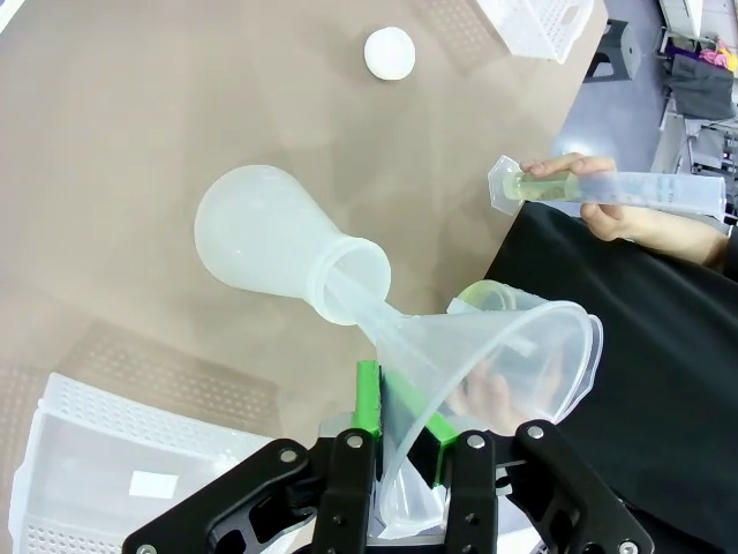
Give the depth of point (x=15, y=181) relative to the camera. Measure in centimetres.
Roughly 21.9 cm
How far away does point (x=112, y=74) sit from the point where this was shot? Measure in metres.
Roughly 0.240 m
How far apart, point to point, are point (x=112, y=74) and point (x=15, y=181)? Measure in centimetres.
Roughly 10.8 cm
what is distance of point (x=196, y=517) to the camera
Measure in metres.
Roughly 0.076 m
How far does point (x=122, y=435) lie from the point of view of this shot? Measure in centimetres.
Roughly 25.8 cm
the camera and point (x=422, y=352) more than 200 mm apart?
Nope
